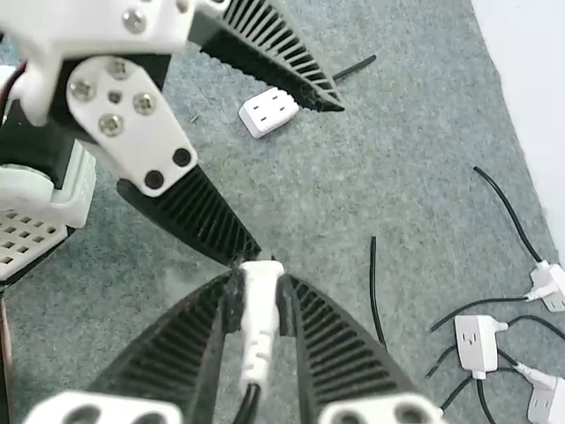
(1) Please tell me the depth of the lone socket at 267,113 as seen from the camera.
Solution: about 13.9 in
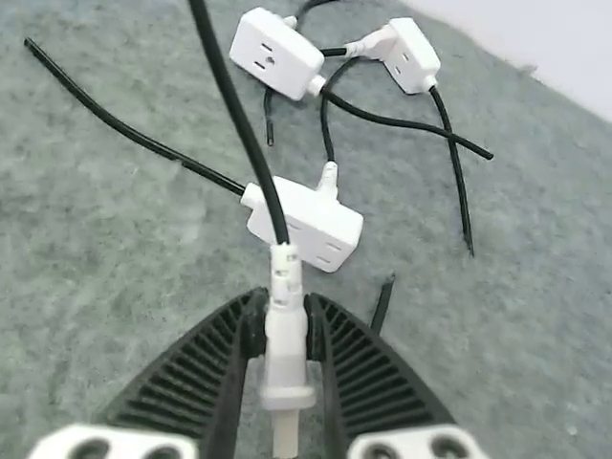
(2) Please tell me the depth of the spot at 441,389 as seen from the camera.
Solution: about 8.3 in
